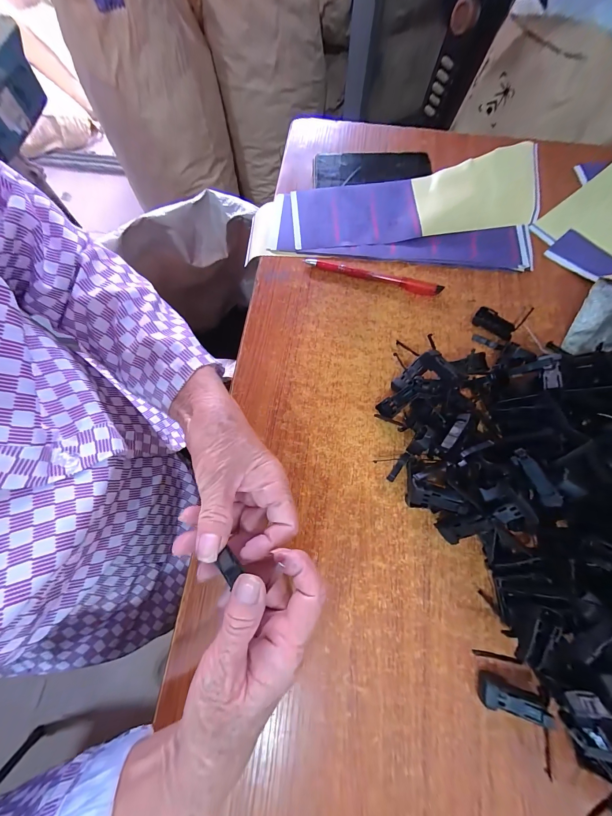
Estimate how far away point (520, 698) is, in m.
0.224
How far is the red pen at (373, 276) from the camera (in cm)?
36.5
